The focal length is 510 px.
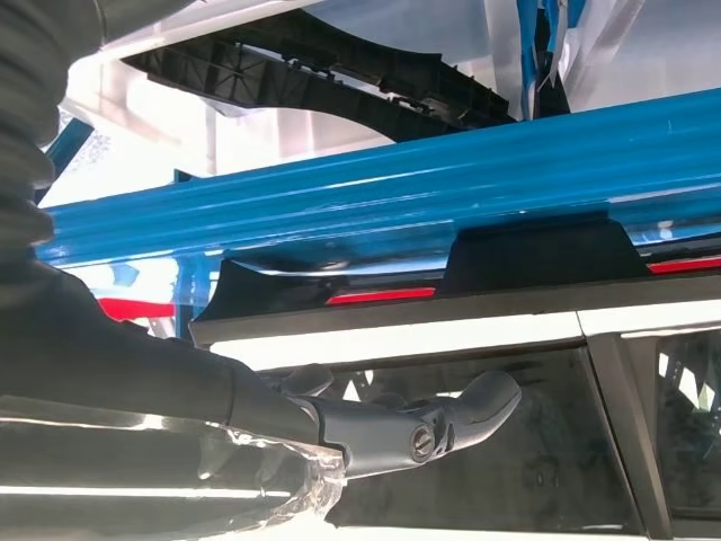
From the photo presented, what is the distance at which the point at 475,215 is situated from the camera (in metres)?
0.184

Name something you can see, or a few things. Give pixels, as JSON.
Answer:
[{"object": "shelf", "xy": [496, 186]}]

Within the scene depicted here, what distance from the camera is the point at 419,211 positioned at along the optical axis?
186mm

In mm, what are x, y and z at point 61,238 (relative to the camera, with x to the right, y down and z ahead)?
(-133, -14, 231)

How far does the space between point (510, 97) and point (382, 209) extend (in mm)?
214

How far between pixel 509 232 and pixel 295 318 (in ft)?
0.299

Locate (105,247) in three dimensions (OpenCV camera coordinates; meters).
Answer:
(-0.111, -0.010, 0.224)

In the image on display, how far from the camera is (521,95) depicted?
346 millimetres

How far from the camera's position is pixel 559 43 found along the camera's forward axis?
36.5 centimetres

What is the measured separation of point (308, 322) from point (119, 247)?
92 mm

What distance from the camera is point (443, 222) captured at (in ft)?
0.623

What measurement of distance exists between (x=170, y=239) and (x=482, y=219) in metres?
0.128

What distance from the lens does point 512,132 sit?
171 mm

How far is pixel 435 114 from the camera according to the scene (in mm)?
334

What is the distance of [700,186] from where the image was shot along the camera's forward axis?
6.41 inches
